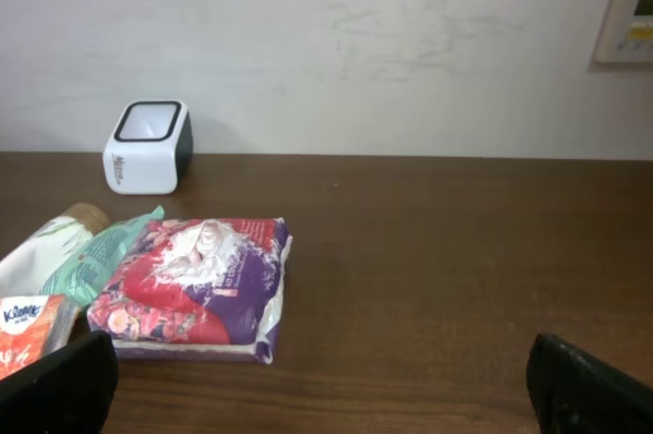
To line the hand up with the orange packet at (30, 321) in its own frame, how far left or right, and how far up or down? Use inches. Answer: left by 7.5 inches / down by 4.4 inches
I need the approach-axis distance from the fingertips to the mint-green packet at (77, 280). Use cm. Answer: 18.0 centimetres
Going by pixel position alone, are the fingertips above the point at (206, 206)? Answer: no
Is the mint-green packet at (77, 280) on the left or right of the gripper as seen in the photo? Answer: left
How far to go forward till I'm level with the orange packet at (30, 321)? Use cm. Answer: 14.0 centimetres
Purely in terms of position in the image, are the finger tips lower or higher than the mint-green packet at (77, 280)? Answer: lower
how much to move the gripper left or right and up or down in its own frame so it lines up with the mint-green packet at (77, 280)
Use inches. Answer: left by 7.1 inches / down by 4.2 inches
